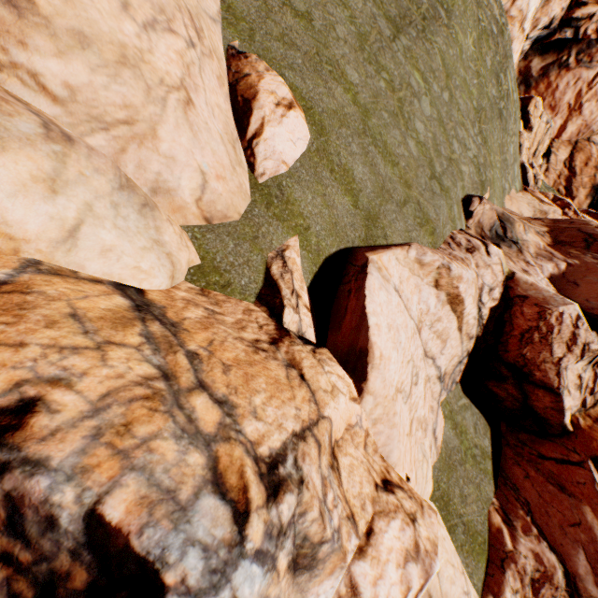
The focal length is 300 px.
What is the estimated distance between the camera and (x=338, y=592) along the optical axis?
3.44 m

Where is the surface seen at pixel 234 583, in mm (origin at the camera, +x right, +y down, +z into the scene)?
(-494, 2197, 2309)

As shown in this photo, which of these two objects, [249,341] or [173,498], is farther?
[249,341]

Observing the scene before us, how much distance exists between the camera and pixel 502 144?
73.9ft

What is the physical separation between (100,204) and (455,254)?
40.8 feet

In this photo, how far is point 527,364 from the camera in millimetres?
12570

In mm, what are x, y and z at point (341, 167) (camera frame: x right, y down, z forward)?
(1382, -4267, 9719)

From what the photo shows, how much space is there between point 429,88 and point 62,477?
761 inches

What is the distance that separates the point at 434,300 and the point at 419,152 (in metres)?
6.91

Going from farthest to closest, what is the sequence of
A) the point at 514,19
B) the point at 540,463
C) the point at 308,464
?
1. the point at 514,19
2. the point at 540,463
3. the point at 308,464

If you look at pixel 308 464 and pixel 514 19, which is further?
pixel 514 19

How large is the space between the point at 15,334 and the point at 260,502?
2692 millimetres

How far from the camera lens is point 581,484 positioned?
11.5 m

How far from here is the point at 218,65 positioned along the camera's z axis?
26.1 feet

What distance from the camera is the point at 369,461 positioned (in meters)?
5.36

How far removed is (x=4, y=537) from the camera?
6.82ft

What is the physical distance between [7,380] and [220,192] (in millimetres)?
5193

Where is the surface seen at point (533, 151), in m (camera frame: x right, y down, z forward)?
(28.38, -17.84, 36.25)

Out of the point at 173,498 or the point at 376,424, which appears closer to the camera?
the point at 173,498

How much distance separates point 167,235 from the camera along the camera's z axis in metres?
5.41

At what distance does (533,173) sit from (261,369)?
3999 cm

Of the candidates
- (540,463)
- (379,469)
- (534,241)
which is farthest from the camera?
(534,241)

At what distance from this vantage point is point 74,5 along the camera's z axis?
466 cm
